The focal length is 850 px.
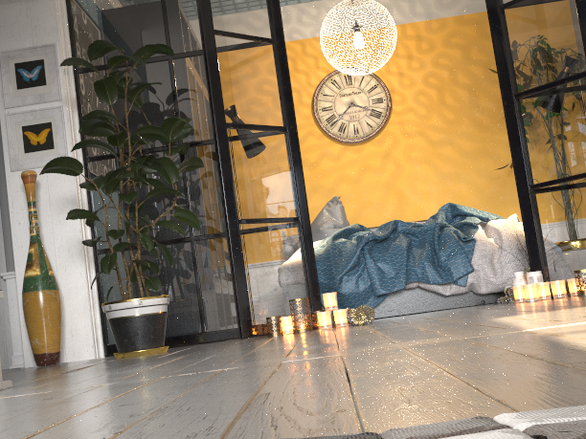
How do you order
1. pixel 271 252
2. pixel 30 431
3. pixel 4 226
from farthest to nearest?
1. pixel 4 226
2. pixel 271 252
3. pixel 30 431

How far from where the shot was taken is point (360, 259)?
552 centimetres

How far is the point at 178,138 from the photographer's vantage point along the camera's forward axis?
491cm

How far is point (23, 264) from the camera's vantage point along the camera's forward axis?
5.01m

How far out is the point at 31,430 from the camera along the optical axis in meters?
1.28

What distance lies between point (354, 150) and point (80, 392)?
5.98 m

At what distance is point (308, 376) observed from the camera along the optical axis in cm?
166

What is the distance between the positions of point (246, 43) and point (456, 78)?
3379 mm

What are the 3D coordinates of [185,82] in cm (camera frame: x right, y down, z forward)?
(-67, -85, 524)

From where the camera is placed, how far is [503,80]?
16.9 feet

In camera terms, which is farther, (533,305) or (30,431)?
(533,305)

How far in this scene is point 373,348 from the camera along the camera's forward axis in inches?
90.0

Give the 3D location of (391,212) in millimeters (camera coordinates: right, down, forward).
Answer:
(894, -61, 7772)

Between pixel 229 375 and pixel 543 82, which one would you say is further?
pixel 543 82

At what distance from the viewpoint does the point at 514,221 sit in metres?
5.63

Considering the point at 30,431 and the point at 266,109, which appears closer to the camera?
the point at 30,431

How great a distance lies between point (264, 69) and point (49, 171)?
1484 mm

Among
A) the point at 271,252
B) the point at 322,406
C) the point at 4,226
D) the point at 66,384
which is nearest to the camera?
the point at 322,406

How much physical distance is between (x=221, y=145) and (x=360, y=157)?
10.7 feet

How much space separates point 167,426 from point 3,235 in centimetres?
448

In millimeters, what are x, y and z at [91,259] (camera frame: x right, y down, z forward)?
(-1223, 244, 5100)

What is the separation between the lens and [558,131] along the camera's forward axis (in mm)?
4909

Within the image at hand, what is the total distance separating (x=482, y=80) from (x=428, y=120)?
62cm
